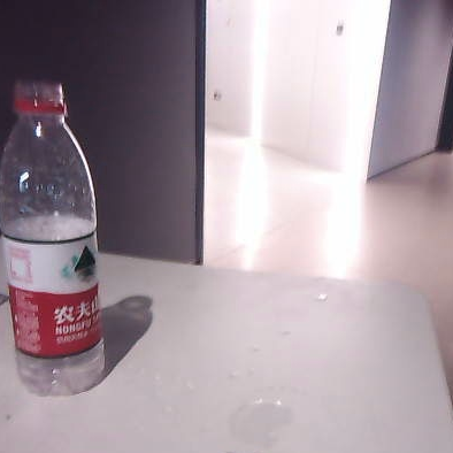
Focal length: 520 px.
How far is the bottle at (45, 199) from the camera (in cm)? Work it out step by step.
True size ≈ 22.9 cm
Edges: (39, 83), (57, 393)
Apparent size = √((57 − 39)² + (393 − 83)²) = 311 px
Distance = focal length × true size ÷ apparent size = 520 × 22.9 ÷ 311 = 38.3 cm
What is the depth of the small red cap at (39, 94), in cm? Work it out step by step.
True size ≈ 2.1 cm
Edges: (39, 82), (39, 113)
Apparent size = 113 − 82 = 31 px
Distance = focal length × true size ÷ apparent size = 520 × 2.1 ÷ 31 = 35.2 cm
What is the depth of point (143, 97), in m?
2.314
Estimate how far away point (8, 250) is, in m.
0.367
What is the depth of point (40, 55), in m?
1.737
